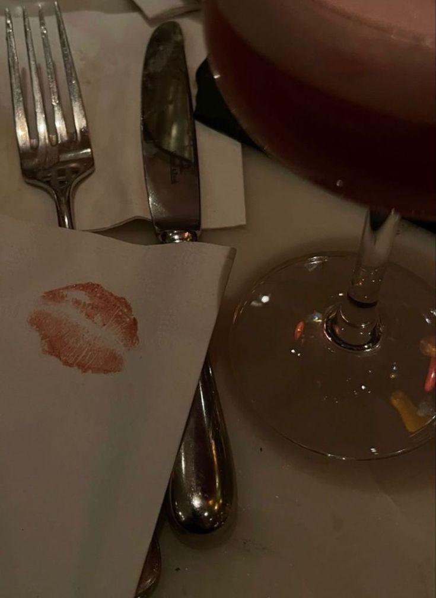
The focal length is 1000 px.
[request] What's the z-distance of the glass foot from the camera, in m? Return JSON.
[reply] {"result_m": 0.415}
[request] What's the z-distance of the silverware located at [180, 226] from the camera, in m? Return JSON.
[reply] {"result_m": 0.404}
[request] What's the z-distance of the glass stem from the camera, in m? Return JSON.
[reply] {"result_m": 0.401}
[request] Edge to edge, how wide is the glass stem, in m? Return JSON.
[reply] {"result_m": 0.012}
[request] Can I get the width of the glass foot, in m? Return JSON.
[reply] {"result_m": 0.084}
[request] What is the true length of the silverware located at [180, 226], not its size in pixels, in m? Return JSON.
[reply] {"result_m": 0.206}
